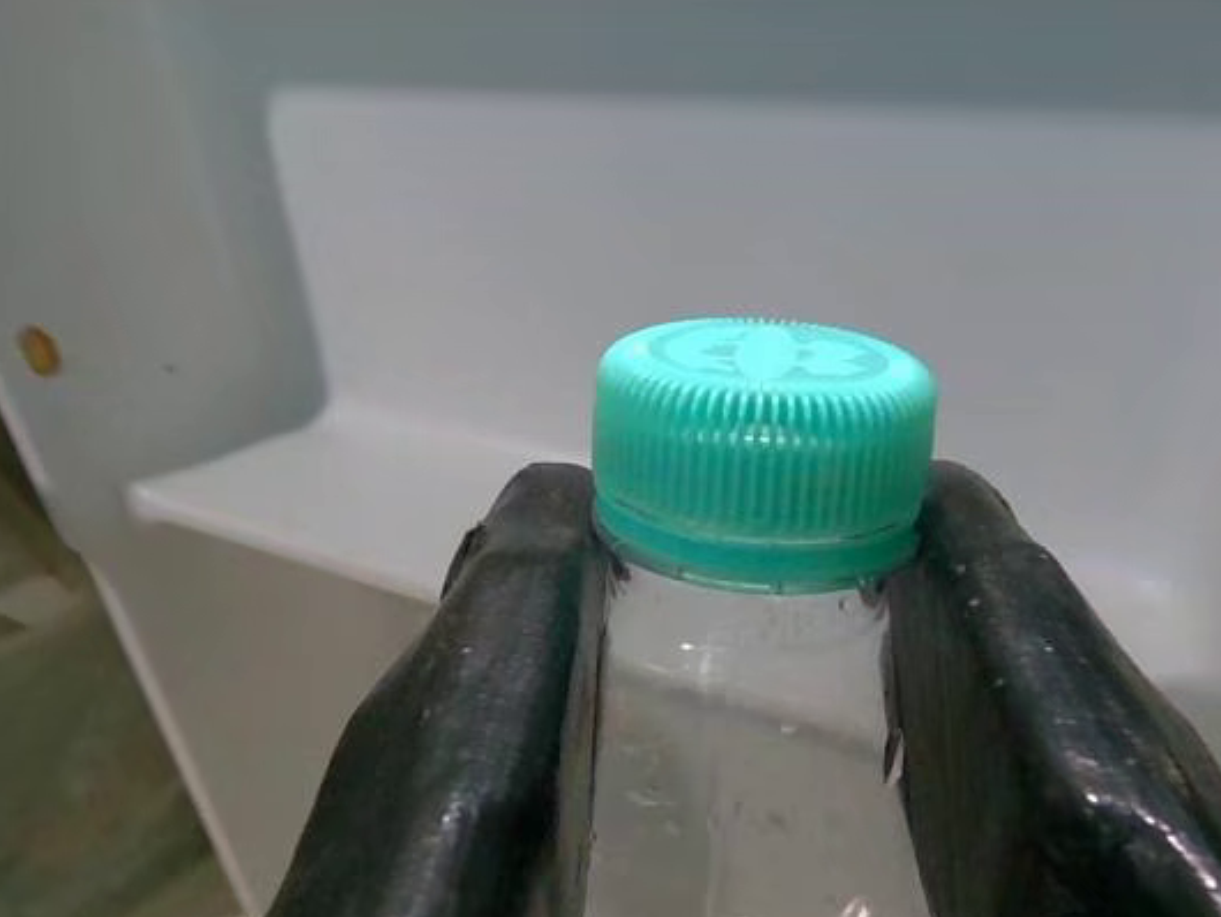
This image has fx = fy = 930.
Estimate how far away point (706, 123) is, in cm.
22.9
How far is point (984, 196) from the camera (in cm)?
20.8
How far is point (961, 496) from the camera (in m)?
0.09
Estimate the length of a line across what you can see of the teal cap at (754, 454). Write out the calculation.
Physical span ≈ 2.9 cm
Endpoints: (593, 443), (926, 466)
Apparent span = sqrt((926 - 593)^2 + (466 - 443)^2) = 334 px
